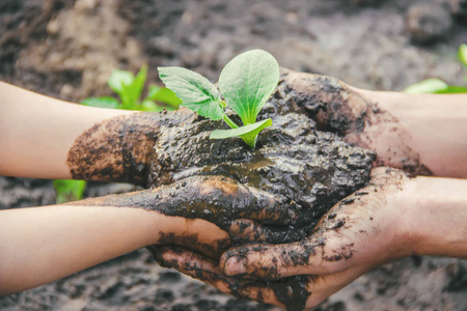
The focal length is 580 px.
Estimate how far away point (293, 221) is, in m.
0.30
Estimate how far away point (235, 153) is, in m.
0.31
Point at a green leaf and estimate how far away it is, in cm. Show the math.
Location: (249, 83)
Endpoints: (238, 114), (261, 50)
Size in the image = sqrt((261 - 238)**2 + (114 - 50)**2) = 68 px
Physical size ~ 3.6 cm
Distance = focal length * physical size / size in the image = 580 * 3.6 / 68 = 30.7 cm
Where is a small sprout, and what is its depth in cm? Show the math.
Location: (234, 89)
Endpoints: (166, 86), (271, 93)
Size in the image = sqrt((271 - 166)**2 + (93 - 86)**2) = 105 px
Physical size ~ 5.6 cm
Distance = focal length * physical size / size in the image = 580 * 5.6 / 105 = 30.9 cm
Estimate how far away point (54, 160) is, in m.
0.34
